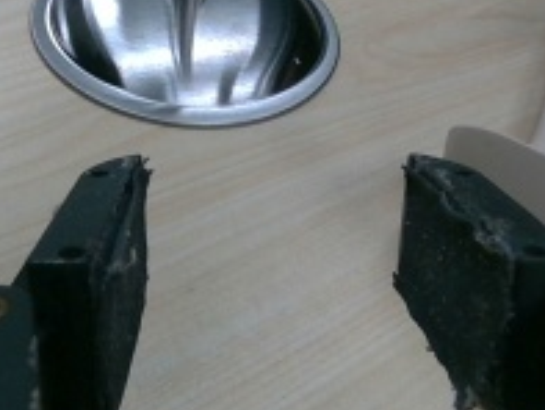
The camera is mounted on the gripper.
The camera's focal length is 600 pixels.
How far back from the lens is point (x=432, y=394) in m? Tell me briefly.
It's about 0.191 meters away.
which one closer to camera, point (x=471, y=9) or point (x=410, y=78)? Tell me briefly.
Point (x=410, y=78) is closer to the camera.
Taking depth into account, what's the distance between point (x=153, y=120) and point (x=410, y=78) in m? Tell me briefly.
approx 0.128 meters
